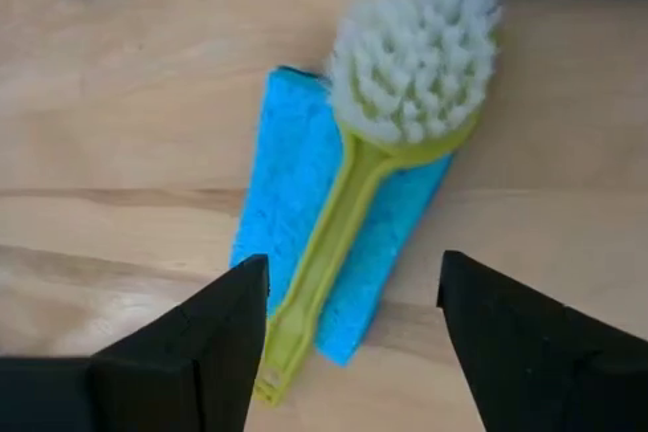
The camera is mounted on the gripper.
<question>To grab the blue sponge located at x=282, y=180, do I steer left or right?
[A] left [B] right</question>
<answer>A</answer>
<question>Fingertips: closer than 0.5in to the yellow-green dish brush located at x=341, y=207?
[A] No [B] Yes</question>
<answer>A</answer>
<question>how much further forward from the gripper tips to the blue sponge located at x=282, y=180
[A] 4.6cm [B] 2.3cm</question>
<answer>A</answer>
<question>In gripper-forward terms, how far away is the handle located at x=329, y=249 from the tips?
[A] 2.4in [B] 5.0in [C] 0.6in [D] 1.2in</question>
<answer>D</answer>
